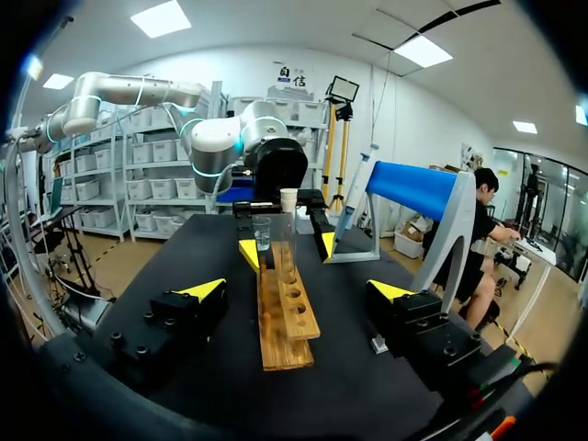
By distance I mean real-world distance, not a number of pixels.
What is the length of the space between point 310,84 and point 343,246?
2.40 metres

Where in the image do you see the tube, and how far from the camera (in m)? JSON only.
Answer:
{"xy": [288, 220], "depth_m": 0.240}

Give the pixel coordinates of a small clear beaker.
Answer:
(262,234)

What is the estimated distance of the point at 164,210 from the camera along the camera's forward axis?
2009 mm

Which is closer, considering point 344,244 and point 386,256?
point 386,256

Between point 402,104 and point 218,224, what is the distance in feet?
10.47

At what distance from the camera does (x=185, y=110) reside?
1.666ft

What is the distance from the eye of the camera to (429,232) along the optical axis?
4.061 ft

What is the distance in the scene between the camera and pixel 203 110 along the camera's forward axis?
1748 mm

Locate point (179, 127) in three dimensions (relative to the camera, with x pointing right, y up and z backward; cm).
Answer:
(-37.7, 27.9, -48.8)

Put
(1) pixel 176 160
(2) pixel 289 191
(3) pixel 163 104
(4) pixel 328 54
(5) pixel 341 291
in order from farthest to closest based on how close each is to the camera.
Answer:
1. (4) pixel 328 54
2. (1) pixel 176 160
3. (3) pixel 163 104
4. (5) pixel 341 291
5. (2) pixel 289 191

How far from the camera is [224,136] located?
13.45 inches

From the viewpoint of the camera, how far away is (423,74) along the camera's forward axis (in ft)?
6.34

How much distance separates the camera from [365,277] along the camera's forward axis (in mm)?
427

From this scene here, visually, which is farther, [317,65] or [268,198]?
[317,65]

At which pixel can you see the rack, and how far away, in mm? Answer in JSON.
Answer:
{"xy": [287, 312], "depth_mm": 210}

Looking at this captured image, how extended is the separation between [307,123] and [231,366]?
1.97 m

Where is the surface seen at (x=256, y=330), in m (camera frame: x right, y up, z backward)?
(-0.066, -0.185, -0.266)

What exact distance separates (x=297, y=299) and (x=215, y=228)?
517 millimetres

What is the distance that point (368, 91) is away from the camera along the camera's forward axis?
227.2 cm
